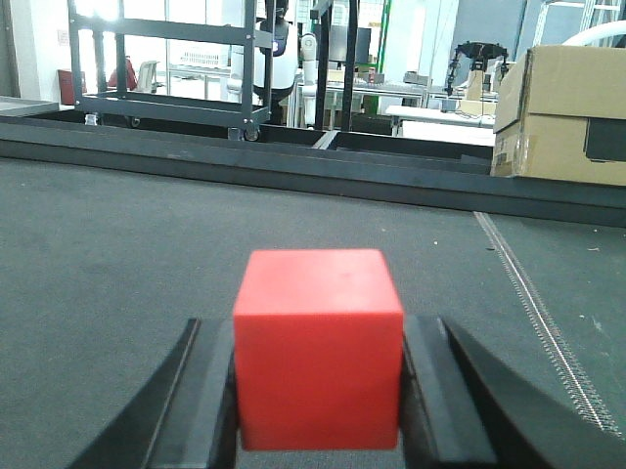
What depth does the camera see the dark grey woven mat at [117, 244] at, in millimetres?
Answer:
about 709 millimetres
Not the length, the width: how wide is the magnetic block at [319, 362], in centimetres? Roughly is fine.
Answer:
about 3 centimetres
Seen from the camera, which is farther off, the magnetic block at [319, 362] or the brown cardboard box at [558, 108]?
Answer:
the brown cardboard box
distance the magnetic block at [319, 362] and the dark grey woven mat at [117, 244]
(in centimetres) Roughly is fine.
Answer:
about 68 centimetres
